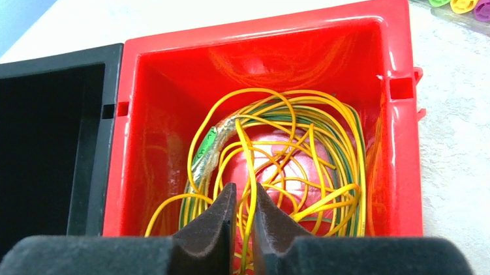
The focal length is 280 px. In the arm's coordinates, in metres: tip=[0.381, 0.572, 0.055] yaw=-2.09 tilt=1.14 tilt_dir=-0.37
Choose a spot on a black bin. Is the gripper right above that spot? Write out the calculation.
Black bin: pixel (40, 101)
Where the gripper would land: (260, 193)
Offset right in the picture ≈ -0.134 m
Offset up in the picture ≈ 0.059 m
Picture right, in the arm's axes = (cos(yaw), sin(yaw)) = (cos(-2.09), sin(-2.09)) = (-0.496, -0.868)
Picture up, in the arm's axes = (-sin(yaw), cos(yaw)) = (0.868, -0.496)
Move = offset right × picture right + offset up × picture up = -0.134 × (-0.496, -0.868) + 0.059 × (0.868, -0.496) = (0.118, 0.087) m
Target = tip + move = (0.381, 0.572) + (0.118, 0.087) = (0.499, 0.659) m
Distance to move = √(0.118² + 0.087²) = 0.147 m
Lined up (within 0.02 m)? 0.147 ≥ 0.02, so no
